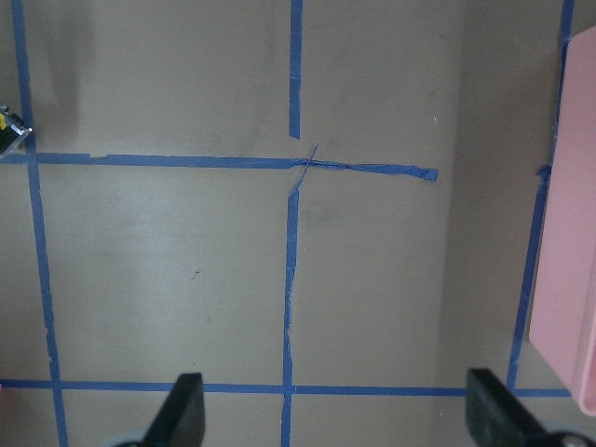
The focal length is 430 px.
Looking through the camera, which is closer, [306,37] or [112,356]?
[306,37]

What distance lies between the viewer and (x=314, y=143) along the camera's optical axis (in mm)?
399

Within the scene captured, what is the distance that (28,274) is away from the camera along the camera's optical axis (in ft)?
1.41

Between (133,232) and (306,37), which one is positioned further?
(133,232)

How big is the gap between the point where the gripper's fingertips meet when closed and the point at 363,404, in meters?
0.34

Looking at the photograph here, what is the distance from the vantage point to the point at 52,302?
1.430 ft

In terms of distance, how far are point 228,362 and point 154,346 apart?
79 millimetres

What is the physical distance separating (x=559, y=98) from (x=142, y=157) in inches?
15.16

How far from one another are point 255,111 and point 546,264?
0.31 meters

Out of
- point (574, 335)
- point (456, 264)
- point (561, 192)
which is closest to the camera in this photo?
point (574, 335)

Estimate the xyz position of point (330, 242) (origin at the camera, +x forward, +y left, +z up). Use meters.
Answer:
(0.422, -0.030, -0.017)

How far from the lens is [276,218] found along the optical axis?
41.6 centimetres

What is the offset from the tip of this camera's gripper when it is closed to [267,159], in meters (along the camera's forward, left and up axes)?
(0.242, 0.041, 0.119)

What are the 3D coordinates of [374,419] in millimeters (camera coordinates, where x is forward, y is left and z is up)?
(470, -82, -211)

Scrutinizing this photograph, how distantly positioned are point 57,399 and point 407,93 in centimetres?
47.6

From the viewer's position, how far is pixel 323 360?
1.485ft

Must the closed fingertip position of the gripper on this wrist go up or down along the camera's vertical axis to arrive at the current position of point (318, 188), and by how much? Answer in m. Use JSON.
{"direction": "up", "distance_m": 0.092}

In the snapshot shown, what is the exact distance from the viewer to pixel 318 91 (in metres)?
0.39

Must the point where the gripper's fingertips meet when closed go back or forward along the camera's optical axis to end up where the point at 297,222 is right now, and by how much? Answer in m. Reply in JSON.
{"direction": "forward", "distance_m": 0.256}

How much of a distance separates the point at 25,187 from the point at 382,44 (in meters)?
0.35

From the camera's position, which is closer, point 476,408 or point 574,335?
point 476,408

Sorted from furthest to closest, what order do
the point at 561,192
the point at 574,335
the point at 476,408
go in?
the point at 561,192, the point at 574,335, the point at 476,408

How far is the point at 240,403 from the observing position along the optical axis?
1.524 ft

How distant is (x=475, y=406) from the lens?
13.8 centimetres

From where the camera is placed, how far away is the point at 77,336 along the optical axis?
1.461 feet

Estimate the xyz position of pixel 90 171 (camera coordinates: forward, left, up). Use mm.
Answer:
(404, 195, 50)

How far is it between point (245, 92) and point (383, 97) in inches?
4.88
